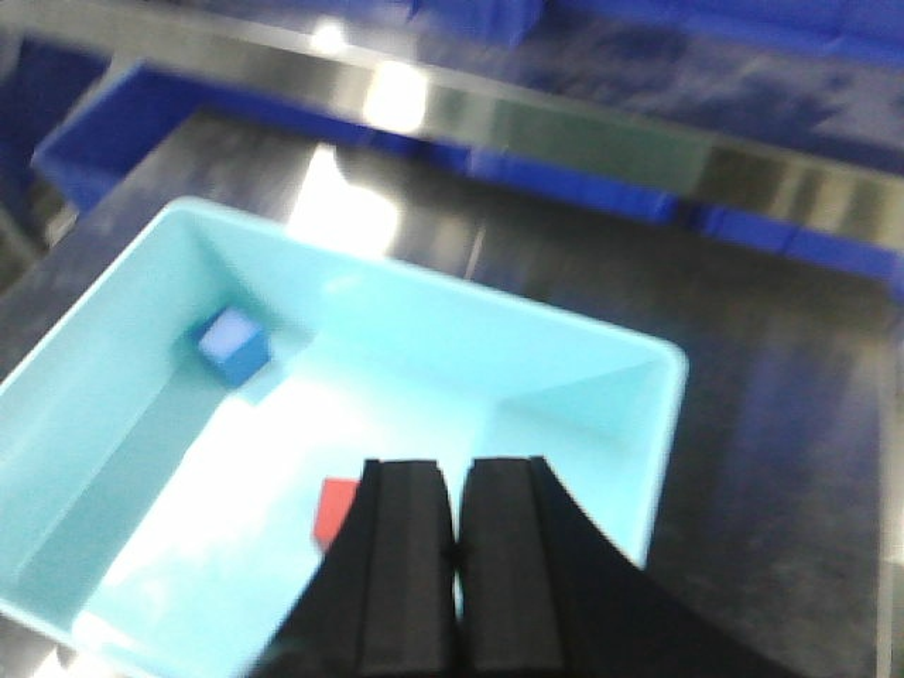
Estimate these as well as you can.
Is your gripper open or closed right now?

My gripper is closed or very nearly closed, with its two fingers close together.

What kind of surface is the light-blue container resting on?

It is resting on a dark, shiny surface.

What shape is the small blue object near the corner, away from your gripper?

A cube

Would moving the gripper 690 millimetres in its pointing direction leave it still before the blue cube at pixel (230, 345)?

no

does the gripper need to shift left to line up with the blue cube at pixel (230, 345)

yes

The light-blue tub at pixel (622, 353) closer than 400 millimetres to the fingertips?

yes

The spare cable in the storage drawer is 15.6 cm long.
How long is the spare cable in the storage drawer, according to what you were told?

The spare cable is 15.6 cm long.

